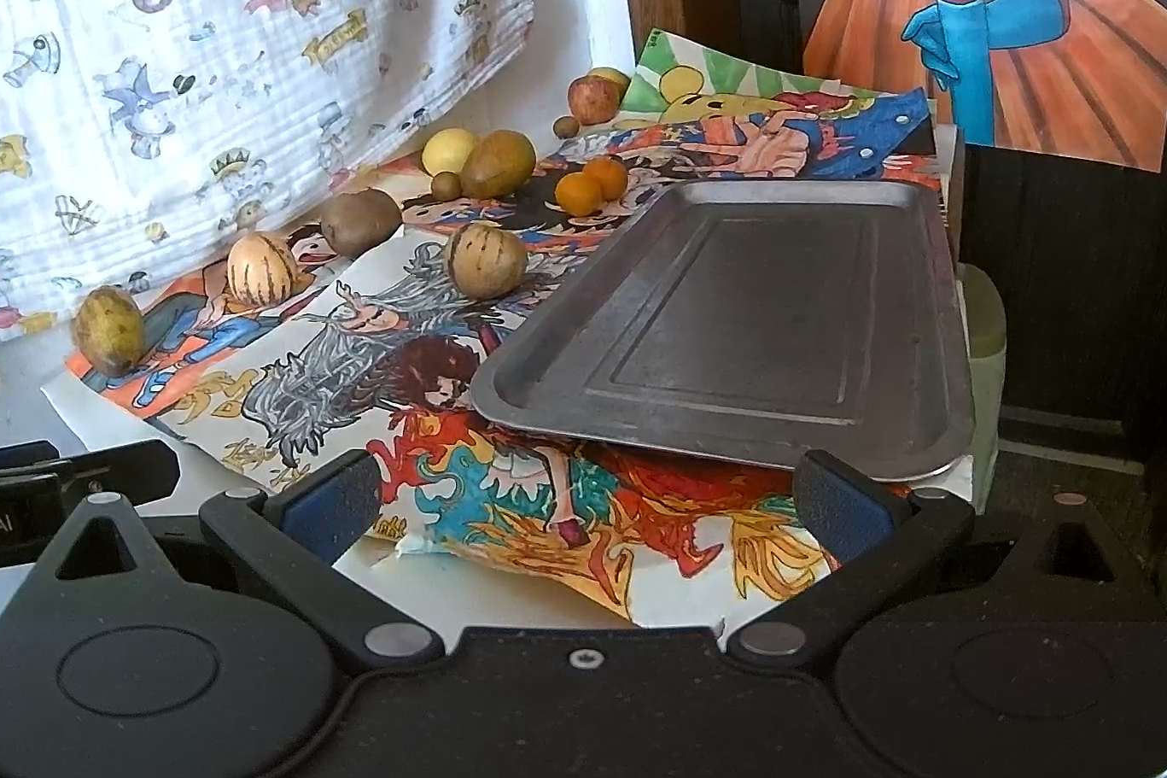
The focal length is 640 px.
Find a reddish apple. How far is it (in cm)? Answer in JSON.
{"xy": [591, 98], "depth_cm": 73.4}
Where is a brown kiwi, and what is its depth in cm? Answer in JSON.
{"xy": [360, 222], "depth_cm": 43.8}
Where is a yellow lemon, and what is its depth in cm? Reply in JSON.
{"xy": [450, 151], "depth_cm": 58.0}
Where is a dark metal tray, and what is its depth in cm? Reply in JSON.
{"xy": [743, 329], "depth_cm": 30.7}
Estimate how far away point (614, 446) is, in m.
0.244
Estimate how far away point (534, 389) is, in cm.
28.6
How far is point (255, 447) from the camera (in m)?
0.243
